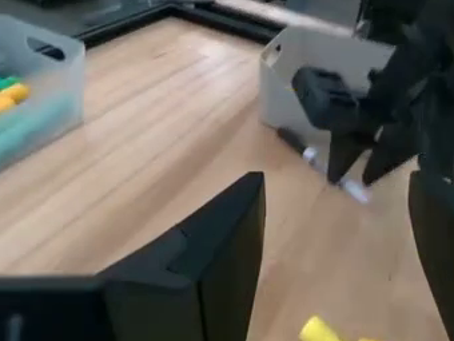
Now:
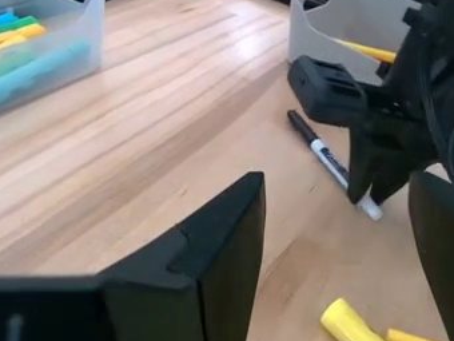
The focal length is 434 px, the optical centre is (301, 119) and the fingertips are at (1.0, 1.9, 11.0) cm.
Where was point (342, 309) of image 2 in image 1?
[317, 325]
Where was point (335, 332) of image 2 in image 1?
out of view
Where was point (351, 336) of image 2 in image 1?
out of view
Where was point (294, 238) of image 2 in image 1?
[272, 266]
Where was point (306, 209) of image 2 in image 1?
[280, 239]
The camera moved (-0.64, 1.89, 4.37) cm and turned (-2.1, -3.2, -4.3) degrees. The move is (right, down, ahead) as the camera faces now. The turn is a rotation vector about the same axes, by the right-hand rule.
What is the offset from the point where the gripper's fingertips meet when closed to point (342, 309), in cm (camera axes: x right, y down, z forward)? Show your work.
Same point in image 1: (317, 325)
Lens distortion: small
Without the rotation = (317, 325) rotated by (2.1, 3.2, 4.3) degrees = (326, 308)
Shift in x = 326 - 342 = -16 px
Pixels from centre = 326 - 301 = 25 px
Depth = (focal length * move right - pixels from centre * move ahead) / shift = (434 * (-0.64) - 25 * 4.37) / (-16) = (-277.76 - 109.25) / (-16) = -387.01 / (-16) = 24.2 cm
Right of the camera = (x - centre x) * depth / focal length = (342 - 301) * 24.2 / 434 = 2.3 cm
Down from the camera = (y - centre y) * depth / focal length = (309 - 119) * 24.2 / 434 = 10.6 cm
From the fingertips = (right, down, depth) - fingertips = (2.3, 10.6, 24.2) - (1.0, 1.9, 11.0) = (1.3, 8.7, 13.2) cm
Between the fingers? no
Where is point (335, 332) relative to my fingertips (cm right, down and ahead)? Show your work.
Same point in image 1: out of view, so can't triangulate
Depth by eye: about 24.5 cm
Right of the camera = (x - centre x) * depth / focal length = (335 - 301) * 24.5 / 434 = 1.9 cm
Down from the camera = (y - centre y) * depth / focal length = (332 - 119) * 24.5 / 434 = 12.0 cm
From the fingertips = (right, down, depth) - fingertips = (1.9, 12.0, 24.5) - (1.0, 1.9, 11.0) = (0.9, 10.1, 13.5) cm
Between the fingers? no
